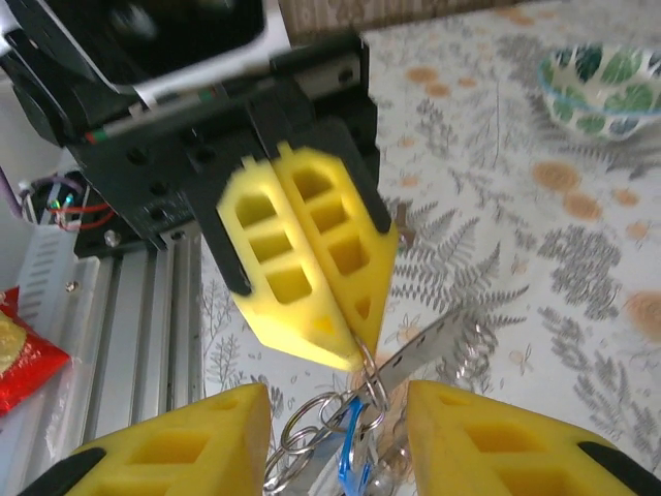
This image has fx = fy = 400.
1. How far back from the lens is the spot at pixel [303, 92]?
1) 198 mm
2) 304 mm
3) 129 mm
3)
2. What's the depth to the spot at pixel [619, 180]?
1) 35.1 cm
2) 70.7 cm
1)
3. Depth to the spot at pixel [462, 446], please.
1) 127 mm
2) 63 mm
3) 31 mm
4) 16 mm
2)
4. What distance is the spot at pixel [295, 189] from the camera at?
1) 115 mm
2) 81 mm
1)
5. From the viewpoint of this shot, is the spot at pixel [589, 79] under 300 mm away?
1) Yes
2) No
2)
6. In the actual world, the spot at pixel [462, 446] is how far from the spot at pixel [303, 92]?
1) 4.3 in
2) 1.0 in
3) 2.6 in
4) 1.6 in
1)
